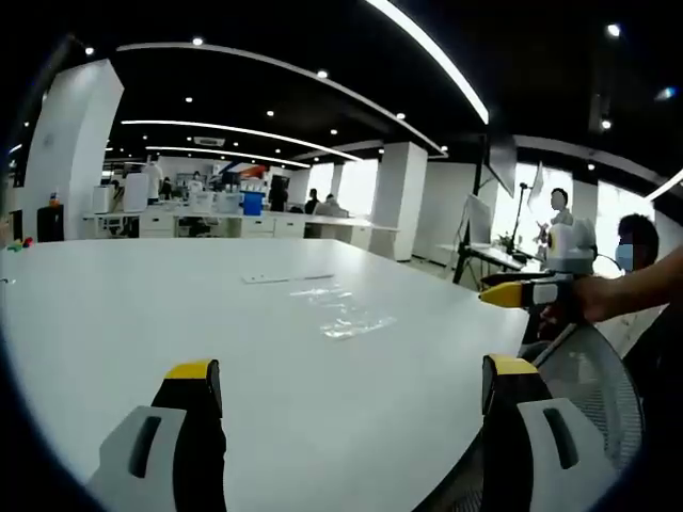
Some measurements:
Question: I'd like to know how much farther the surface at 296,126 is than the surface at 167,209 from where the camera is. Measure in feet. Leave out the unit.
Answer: 8.9

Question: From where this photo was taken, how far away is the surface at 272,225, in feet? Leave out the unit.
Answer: 8.3

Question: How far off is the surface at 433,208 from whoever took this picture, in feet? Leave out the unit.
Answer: 16.4

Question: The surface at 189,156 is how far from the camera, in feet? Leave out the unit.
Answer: 15.9

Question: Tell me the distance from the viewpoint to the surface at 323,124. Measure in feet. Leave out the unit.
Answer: 14.5

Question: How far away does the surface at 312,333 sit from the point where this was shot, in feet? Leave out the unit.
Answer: 1.3

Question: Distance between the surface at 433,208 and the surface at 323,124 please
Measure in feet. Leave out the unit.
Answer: 10.5

